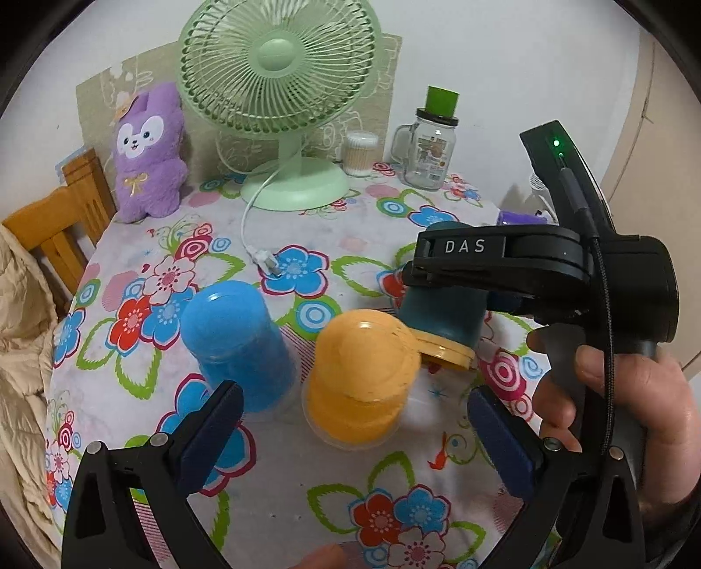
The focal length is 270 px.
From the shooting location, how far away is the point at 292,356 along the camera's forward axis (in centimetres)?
21.3

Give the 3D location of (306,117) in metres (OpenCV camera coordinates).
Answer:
(-0.051, -0.207, 0.241)

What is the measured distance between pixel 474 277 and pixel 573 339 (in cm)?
5.7

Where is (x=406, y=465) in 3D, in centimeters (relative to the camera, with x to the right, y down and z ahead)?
(3.8, 11.4, 16.6)

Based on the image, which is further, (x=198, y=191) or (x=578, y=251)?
(x=198, y=191)

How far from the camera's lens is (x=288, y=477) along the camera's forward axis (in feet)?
0.502

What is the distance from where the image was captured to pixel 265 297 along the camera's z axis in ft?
0.816

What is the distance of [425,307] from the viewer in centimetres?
18.0

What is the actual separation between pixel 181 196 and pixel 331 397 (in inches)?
17.57

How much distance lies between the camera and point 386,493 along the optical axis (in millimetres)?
151

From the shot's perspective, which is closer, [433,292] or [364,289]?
[433,292]

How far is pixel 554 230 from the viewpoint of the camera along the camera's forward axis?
0.076 meters

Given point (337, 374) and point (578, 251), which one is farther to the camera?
point (337, 374)

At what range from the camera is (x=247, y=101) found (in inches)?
7.77

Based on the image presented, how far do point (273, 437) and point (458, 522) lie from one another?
0.493 ft

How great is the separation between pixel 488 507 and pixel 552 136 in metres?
0.246

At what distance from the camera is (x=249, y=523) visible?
12.6 centimetres

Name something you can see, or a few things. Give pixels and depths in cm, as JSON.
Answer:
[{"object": "yellow cup", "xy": [362, 372], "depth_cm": 12.5}, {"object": "blue cup", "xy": [237, 346], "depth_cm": 12.7}, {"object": "floral tablecloth", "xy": [307, 460], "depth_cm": 16.3}]
